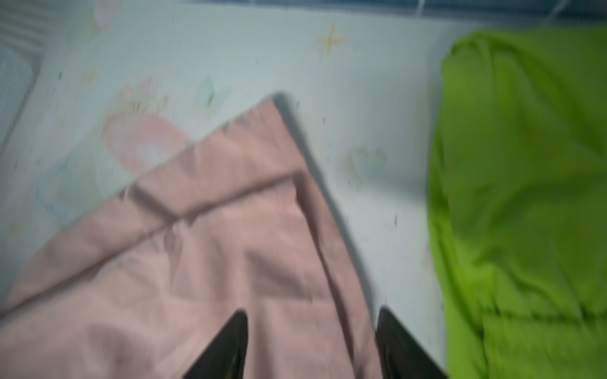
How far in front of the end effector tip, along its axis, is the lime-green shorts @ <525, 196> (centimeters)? Approx. 7.1 cm.
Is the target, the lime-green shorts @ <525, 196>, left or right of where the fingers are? The lime-green shorts @ <525, 196>? right.
